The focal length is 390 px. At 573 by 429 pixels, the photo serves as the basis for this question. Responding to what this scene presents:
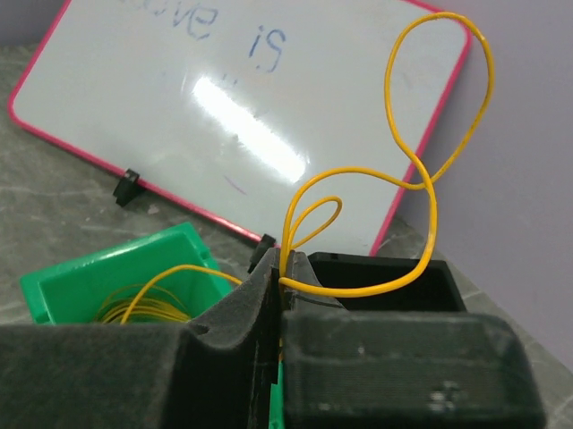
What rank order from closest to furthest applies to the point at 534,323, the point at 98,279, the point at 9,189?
the point at 98,279 < the point at 9,189 < the point at 534,323

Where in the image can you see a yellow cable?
[427,184]

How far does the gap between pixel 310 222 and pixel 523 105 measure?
0.817ft

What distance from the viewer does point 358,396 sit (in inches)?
1.16

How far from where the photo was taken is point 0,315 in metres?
0.309

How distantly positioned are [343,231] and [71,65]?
34.1 centimetres

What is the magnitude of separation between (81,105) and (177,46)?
120 millimetres

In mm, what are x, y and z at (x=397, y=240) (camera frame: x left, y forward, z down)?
(-143, 495, 34)

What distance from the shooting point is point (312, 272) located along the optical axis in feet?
0.384

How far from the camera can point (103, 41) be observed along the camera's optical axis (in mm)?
424

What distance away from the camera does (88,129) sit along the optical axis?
1.354 feet

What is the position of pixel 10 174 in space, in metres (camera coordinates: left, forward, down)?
(0.274, 0.394, -0.040)

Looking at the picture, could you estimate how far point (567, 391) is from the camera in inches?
16.53

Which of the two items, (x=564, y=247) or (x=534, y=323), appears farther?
(x=534, y=323)

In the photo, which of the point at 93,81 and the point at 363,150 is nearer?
the point at 363,150

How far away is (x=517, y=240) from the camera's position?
435mm

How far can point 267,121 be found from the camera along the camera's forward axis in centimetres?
39.9

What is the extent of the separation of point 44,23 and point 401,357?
676 millimetres
